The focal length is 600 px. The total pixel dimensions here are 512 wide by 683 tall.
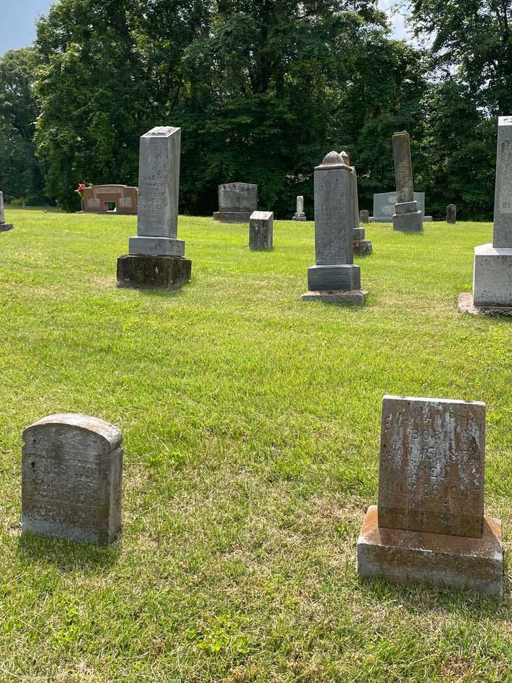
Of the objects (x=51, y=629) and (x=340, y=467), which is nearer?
(x=51, y=629)

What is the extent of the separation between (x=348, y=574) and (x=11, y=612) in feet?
4.98

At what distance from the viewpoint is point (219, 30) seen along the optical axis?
92.5 ft

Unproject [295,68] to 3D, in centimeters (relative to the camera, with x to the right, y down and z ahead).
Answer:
(195, -1342, 2901)

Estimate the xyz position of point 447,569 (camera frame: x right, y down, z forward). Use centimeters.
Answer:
(87, 103, 277)

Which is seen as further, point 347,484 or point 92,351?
point 92,351

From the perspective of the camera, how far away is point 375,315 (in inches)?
305

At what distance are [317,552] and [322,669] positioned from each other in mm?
752

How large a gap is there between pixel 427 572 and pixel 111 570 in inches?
58.3

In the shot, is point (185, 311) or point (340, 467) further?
point (185, 311)

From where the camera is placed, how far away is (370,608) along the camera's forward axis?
268cm

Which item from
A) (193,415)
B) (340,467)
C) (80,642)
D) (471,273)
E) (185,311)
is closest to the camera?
(80,642)

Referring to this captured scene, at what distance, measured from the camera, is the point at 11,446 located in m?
4.11

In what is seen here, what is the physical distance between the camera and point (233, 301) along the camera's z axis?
8408 mm

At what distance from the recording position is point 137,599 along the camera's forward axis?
2.73m

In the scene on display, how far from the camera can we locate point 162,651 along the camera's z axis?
96.2 inches

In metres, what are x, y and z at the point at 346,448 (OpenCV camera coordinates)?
(0.61, 0.72, 4.07)

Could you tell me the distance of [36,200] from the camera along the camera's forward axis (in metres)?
47.6

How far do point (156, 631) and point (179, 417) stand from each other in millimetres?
2089

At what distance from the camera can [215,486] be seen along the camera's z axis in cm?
370

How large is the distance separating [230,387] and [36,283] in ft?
16.9

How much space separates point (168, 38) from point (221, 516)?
109 feet

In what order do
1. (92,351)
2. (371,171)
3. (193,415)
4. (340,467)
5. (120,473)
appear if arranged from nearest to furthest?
(120,473)
(340,467)
(193,415)
(92,351)
(371,171)
